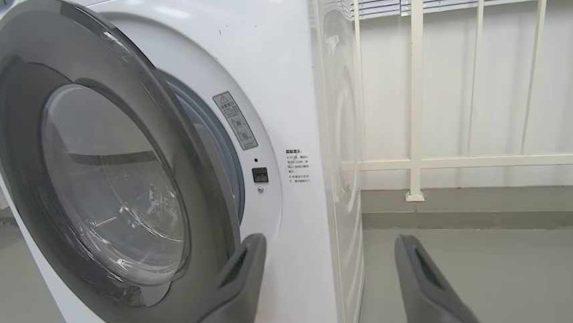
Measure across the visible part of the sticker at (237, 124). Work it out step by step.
Physical size ~ 8.3 cm
Endpoints: (220, 94), (252, 148)
Size in the image = sqrt((252 - 220)**2 + (148 - 94)**2) = 63 px
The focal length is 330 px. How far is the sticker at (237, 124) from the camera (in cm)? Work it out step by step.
Distance from the camera = focal length * physical size / size in the image = 330 * 8.3 / 63 = 43.5 cm
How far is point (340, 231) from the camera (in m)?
0.53
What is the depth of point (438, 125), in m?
1.25
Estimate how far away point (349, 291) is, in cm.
61.2
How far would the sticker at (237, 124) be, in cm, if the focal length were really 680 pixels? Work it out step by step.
Distance from the camera = focal length * physical size / size in the image = 680 * 8.3 / 63 = 89.6 cm
